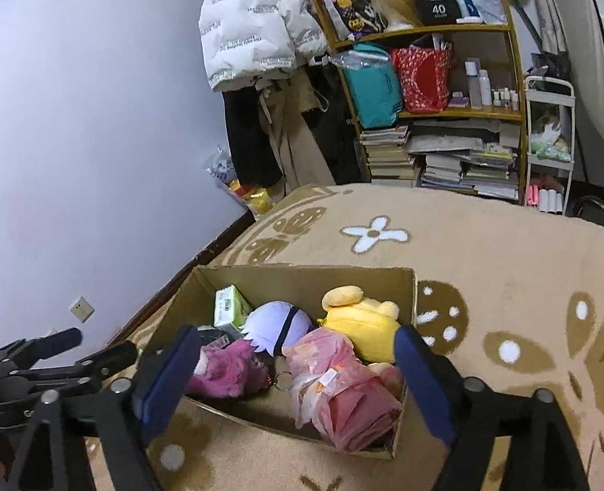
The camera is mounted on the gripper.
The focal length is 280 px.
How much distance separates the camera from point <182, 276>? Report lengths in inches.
roughly 48.5 inches
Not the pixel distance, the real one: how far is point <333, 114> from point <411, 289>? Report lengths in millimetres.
roughly 1091 millimetres
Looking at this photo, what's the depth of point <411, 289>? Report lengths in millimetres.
roughly 217 millimetres
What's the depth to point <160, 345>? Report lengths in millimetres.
roughly 254 millimetres
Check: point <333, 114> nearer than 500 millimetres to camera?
nope
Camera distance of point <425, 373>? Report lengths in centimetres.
roughly 7.8 centimetres
